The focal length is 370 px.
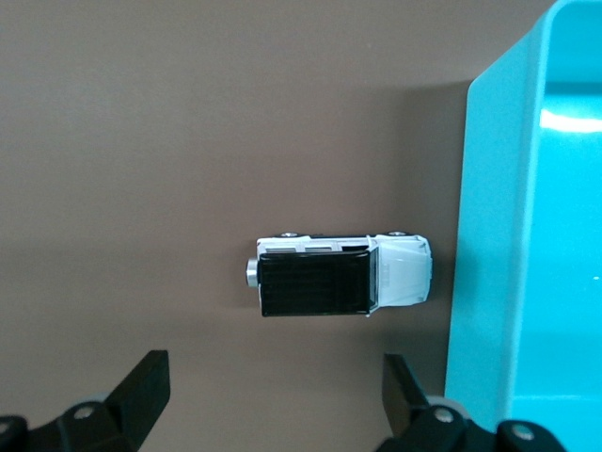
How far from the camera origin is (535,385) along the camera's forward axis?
0.960 feet

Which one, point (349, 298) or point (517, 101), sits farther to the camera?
point (349, 298)

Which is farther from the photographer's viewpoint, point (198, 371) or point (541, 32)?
point (198, 371)

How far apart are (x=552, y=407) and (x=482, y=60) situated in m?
0.280

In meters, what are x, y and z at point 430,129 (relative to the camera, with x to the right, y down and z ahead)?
(0.094, -0.073, 0.269)

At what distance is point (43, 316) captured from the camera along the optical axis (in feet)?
0.947

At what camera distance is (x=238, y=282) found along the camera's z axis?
285 millimetres

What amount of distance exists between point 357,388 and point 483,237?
15.7cm

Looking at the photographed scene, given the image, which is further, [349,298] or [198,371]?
[198,371]

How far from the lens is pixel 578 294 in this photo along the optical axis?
11.14 inches

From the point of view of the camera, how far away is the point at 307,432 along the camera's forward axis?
301 millimetres

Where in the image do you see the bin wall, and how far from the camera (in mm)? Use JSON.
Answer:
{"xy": [488, 254], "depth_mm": 220}

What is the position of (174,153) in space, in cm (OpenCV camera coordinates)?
(-9.6, -5.5, 27.2)

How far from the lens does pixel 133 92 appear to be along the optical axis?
266mm

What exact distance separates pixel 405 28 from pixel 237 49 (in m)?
0.122

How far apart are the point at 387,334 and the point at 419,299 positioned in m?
0.050

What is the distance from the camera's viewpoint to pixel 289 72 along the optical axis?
10.41 inches

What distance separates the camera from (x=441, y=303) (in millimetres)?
287
